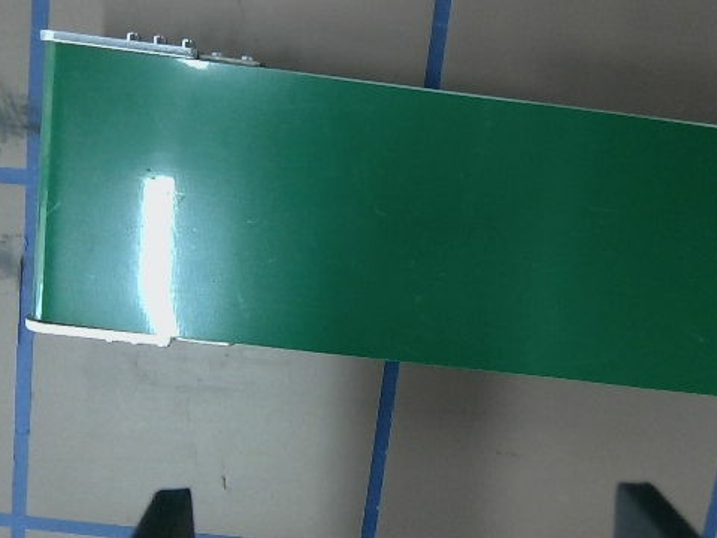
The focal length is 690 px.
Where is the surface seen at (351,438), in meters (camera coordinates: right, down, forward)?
(-0.005, 0.116, 0.475)

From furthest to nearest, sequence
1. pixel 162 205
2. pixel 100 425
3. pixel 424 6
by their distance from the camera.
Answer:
pixel 100 425
pixel 424 6
pixel 162 205

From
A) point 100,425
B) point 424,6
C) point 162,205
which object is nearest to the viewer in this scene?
point 162,205

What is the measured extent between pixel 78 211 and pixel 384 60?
0.202m

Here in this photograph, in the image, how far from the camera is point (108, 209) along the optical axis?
1.216ft

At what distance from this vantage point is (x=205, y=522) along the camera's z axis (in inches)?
19.08

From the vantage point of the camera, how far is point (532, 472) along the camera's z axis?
48.5 cm

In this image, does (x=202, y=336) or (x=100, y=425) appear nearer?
(x=202, y=336)

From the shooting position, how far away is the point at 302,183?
0.372 m

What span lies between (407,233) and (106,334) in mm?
174

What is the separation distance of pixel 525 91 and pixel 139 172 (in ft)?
0.785

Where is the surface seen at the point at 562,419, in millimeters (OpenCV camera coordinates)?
(139, 103, 477)

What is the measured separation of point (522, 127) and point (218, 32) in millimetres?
193

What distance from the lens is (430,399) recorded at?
0.472 metres

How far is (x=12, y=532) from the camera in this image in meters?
0.481

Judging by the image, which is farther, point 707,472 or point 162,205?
point 707,472

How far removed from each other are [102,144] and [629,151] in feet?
0.931

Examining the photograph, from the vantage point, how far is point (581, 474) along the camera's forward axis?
48.6 centimetres

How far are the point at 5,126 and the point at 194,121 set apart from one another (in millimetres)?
148

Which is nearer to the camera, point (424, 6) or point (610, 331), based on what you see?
point (610, 331)

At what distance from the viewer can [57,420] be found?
46.6 cm

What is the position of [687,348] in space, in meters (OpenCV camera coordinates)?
(0.188, 0.046, 0.399)

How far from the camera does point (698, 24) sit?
1.407 ft
